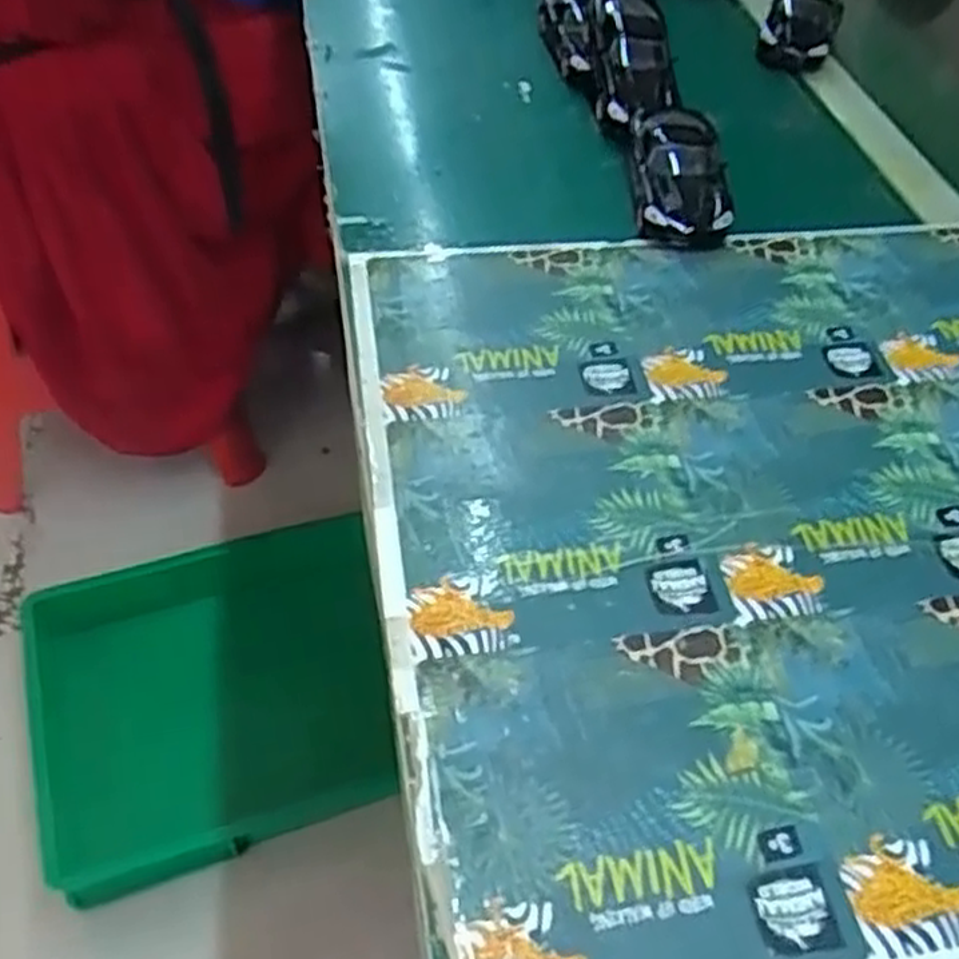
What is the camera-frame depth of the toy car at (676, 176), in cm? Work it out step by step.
Edge pixels: (681, 107), (681, 246)
Actual size parallel to the image plane: about 9.2 cm
Size in the image = 246 - 107 = 139 px
Focal length: about 980 px
Depth = focal length * actual size / size in the image = 980 * 9.2 / 139 = 64.9 cm
